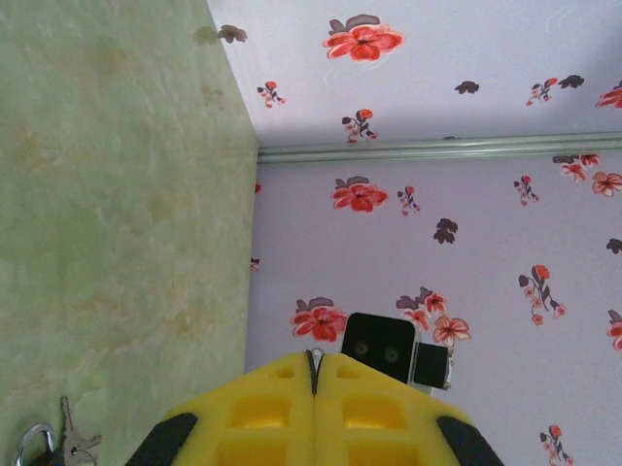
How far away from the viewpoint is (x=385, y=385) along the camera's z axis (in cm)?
7.3

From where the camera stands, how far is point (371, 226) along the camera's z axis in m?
0.79

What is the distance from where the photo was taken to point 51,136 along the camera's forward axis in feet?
0.76

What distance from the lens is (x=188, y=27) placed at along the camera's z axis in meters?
0.45

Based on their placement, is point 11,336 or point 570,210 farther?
point 570,210

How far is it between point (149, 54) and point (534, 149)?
768 mm

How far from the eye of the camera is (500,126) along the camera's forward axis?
778mm

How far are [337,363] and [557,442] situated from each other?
763mm

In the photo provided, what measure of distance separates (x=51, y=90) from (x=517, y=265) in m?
0.78

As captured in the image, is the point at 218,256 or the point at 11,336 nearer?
the point at 11,336

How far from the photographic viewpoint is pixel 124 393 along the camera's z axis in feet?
0.99

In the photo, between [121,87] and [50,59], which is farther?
[121,87]

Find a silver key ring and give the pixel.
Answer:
[34, 445]

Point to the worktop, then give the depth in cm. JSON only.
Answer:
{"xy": [117, 194], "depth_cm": 30.0}

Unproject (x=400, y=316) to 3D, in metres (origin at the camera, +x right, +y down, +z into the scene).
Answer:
(0.172, 0.161, 0.729)

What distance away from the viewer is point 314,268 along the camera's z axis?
774 mm

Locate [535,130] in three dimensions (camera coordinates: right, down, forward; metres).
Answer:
(0.466, -0.213, 0.788)

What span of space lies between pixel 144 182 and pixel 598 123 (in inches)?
34.03

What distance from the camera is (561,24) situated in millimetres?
556
